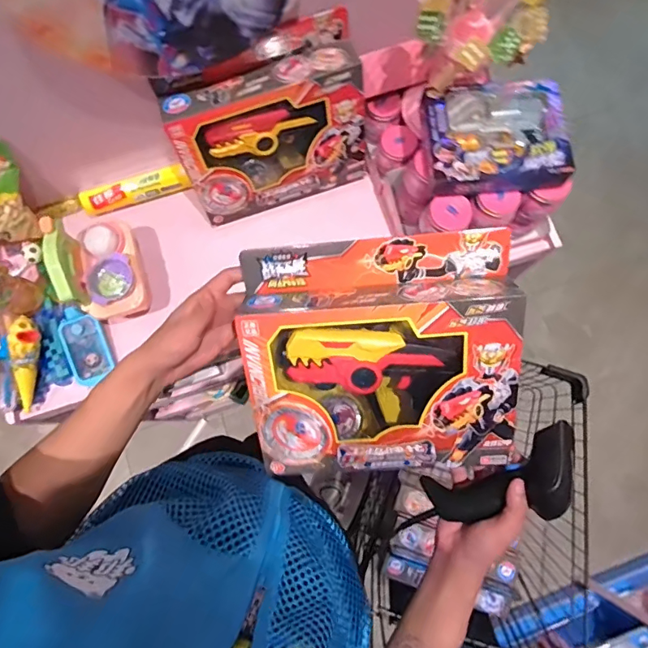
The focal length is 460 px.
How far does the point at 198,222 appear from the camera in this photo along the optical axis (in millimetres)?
988

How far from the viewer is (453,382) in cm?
46.1

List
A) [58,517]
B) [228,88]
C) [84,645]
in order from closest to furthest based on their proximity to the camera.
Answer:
[84,645] → [58,517] → [228,88]

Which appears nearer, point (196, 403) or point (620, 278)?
point (196, 403)

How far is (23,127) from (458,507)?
82.7cm

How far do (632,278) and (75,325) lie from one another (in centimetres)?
177.9

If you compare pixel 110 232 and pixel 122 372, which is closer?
pixel 122 372

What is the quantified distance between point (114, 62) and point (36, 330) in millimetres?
404

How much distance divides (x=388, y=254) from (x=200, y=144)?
344 millimetres

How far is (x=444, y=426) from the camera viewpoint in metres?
0.483

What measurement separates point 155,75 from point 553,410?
0.992 m

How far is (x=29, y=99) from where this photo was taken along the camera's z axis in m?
0.703

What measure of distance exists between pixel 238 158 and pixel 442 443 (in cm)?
48.6

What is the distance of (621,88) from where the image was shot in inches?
65.17

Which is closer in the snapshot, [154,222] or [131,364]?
[131,364]

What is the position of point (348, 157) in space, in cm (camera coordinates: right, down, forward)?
(3.9, -26.2, 73.0)

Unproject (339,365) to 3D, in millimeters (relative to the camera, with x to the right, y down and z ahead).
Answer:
(15, 42, 470)

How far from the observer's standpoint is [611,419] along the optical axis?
65.42 inches

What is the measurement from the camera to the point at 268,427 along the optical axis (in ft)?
1.639

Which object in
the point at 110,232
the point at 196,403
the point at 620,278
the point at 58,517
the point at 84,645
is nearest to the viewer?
the point at 84,645

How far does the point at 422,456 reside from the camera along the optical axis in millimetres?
503

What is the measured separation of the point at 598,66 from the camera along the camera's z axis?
1.683m

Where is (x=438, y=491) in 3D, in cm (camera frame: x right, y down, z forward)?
(13.3, 19.4, 53.7)
